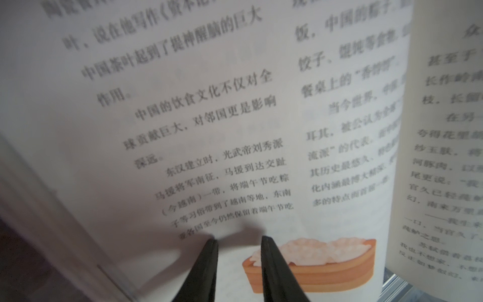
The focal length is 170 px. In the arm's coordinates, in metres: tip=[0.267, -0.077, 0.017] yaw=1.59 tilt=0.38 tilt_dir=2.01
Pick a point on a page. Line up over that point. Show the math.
Page: pixel (200, 118)
Going straight down, the gripper lands at: (239, 245)
Gap right in the picture ~ -0.018 m
Gap up in the picture ~ 0.068 m
Picture right, in the arm's axes = (cos(yaw), sin(yaw)) = (cos(1.59), sin(1.59)) = (-0.019, 1.000)
Picture up, in the arm's axes = (-sin(yaw), cos(yaw)) = (-1.000, -0.019)
Move = gap right * picture right + gap up * picture up = -0.018 * (-0.019, 1.000) + 0.068 * (-1.000, -0.019) = (-0.068, -0.019) m
Goal = tip + move = (0.267, -0.077) + (-0.068, -0.019) = (0.199, -0.096) m
Length of the move = sqrt((-0.068)**2 + (-0.019)**2) = 0.071 m
Lined up before moving (within 0.02 m)? 0.071 >= 0.02, so no
